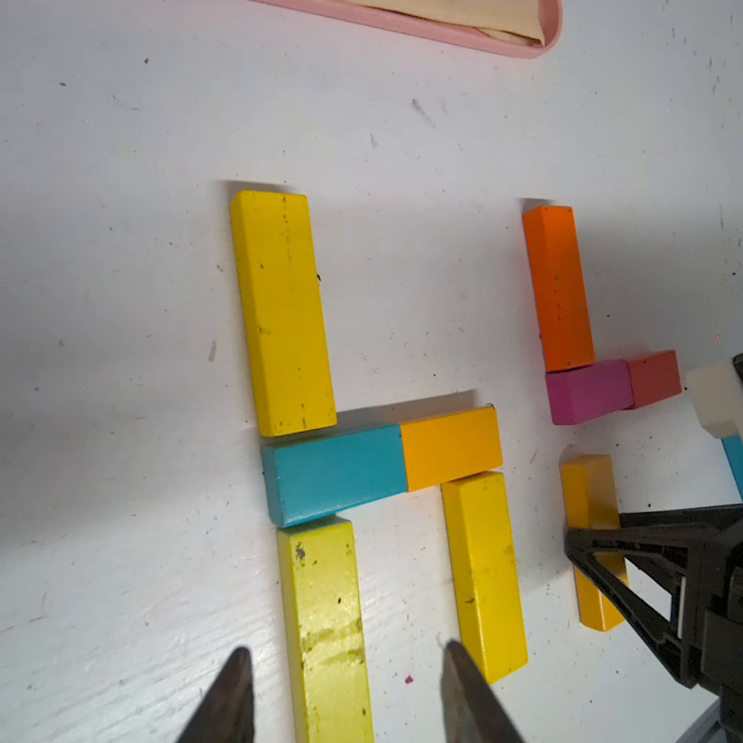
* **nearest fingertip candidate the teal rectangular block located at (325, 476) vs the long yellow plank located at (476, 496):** The teal rectangular block.
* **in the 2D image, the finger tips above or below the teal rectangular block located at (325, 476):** Below.
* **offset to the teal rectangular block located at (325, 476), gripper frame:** 0.007 m to the left, 0.025 m down and 0.095 m forward.
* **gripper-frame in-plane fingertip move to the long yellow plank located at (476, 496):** 0.064 m to the right and 0.056 m down.
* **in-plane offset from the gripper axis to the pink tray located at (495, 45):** 0.086 m to the right and 0.132 m up.
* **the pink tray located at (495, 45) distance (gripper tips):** 0.304 m.
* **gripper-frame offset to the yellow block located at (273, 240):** 0.028 m to the left, 0.054 m up and 0.131 m forward.
